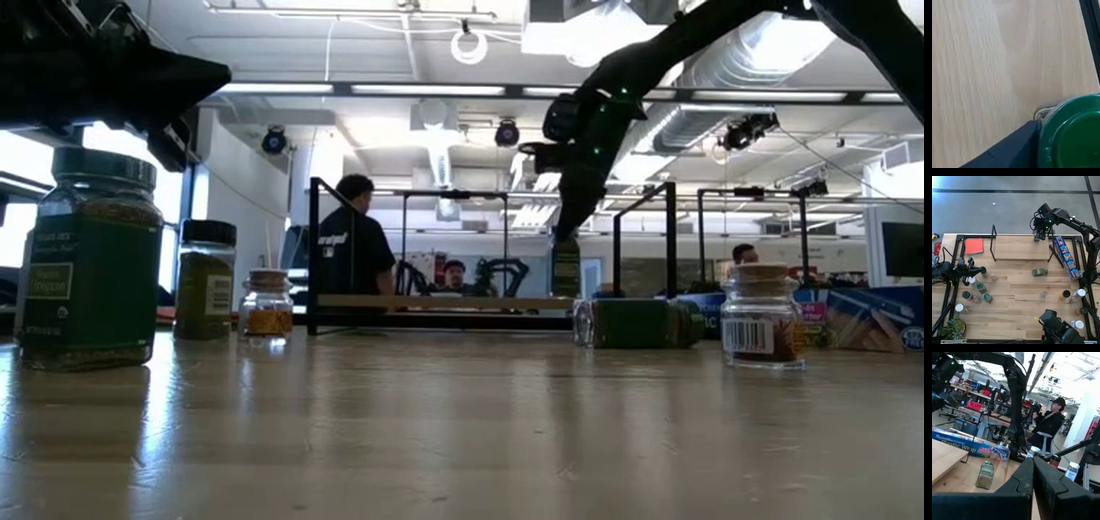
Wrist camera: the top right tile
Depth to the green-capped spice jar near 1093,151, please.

The green-capped spice jar near 1093,151 sits about 3.3 inches away.

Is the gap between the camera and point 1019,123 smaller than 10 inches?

Yes

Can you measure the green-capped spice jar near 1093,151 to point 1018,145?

Approximately 1.1 inches.

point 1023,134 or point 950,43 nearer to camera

Point 1023,134.

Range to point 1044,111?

I'd say 7.5 inches.

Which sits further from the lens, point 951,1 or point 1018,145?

Point 951,1 is the farther one.

